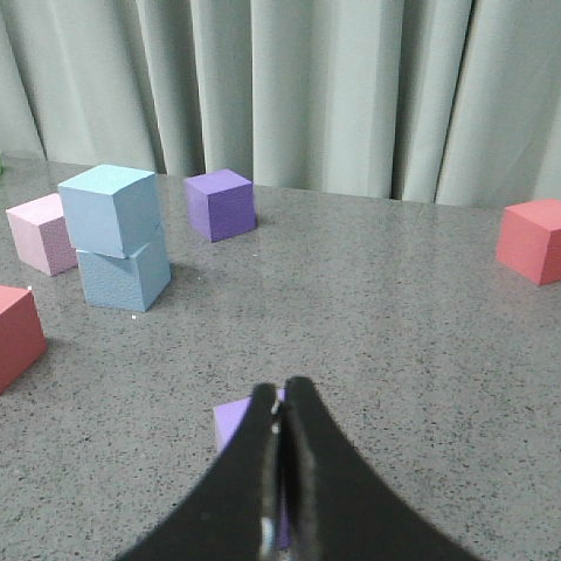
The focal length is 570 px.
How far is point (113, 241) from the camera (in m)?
0.500
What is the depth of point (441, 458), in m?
0.380
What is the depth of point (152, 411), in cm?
42.5
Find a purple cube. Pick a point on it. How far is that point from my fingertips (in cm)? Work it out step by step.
Where the fingertips would meet: at (292, 424), depth ≈ 11.7 cm
Purple cube: at (220, 195), depth ≈ 64.2 cm
Ahead = object depth − fingertip depth = 64.2 − 11.7 = 52.5 cm
Right of the fingertips ≈ -6.8 cm
Down from the fingertips ≈ -11.2 cm
Total distance = √(ahead² + right² + down²) = √(52.5² + (-6.8)² + (-11.2)²) = 54.1 cm
